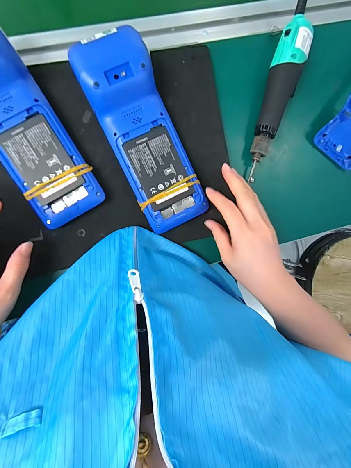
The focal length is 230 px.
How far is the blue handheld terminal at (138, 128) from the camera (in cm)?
27.9
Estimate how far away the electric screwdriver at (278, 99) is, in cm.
31.0
